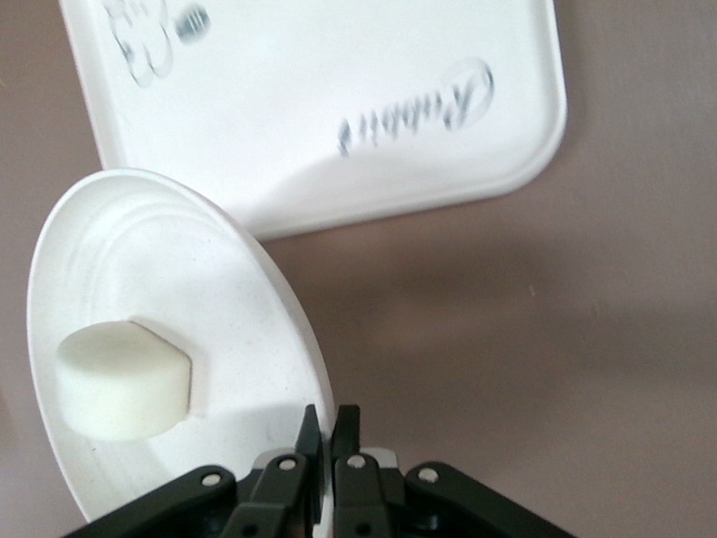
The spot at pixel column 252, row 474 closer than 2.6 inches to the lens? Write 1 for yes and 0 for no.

0

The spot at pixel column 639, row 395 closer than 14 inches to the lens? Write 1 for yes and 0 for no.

1

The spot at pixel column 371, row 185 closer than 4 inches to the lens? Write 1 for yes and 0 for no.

0

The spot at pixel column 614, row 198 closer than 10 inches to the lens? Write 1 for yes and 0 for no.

1

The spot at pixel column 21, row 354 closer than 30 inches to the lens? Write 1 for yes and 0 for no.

1

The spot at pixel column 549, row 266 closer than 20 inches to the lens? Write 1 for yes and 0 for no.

1

